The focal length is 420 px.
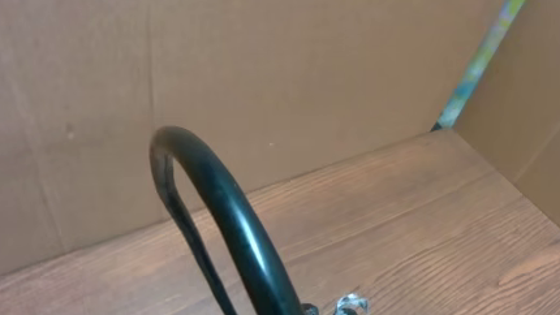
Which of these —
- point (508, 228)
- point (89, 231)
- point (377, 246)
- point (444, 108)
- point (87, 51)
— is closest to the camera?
point (87, 51)

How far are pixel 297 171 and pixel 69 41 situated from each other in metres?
0.48

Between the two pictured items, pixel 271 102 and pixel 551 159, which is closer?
pixel 271 102

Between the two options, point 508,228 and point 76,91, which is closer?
point 76,91

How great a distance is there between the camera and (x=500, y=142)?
37.27 inches

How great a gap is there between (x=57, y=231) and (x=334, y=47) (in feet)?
1.60

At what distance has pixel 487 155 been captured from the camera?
0.98 meters

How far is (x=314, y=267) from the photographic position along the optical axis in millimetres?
712

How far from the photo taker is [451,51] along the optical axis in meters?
0.84

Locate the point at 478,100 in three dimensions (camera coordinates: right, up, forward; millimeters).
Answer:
(477, 137, 971)

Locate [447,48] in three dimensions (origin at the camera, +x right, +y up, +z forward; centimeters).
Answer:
(33.5, 21.8, 82.1)

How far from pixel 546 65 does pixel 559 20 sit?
9.0cm

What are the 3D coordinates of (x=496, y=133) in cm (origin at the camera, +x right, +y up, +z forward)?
(51.3, 5.8, 94.9)

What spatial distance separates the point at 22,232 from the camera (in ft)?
2.00

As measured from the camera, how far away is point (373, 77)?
766 millimetres

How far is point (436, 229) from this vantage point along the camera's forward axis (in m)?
0.81

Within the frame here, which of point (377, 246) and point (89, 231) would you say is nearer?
point (89, 231)

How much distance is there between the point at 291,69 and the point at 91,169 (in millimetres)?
311

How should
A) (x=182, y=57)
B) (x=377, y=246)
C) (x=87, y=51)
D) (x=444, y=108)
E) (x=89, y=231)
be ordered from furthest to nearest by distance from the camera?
(x=444, y=108) → (x=377, y=246) → (x=89, y=231) → (x=182, y=57) → (x=87, y=51)

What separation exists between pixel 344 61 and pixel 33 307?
22.84 inches

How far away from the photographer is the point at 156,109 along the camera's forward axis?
22.95 inches

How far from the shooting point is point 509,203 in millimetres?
892

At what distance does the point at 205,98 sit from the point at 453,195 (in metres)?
0.58
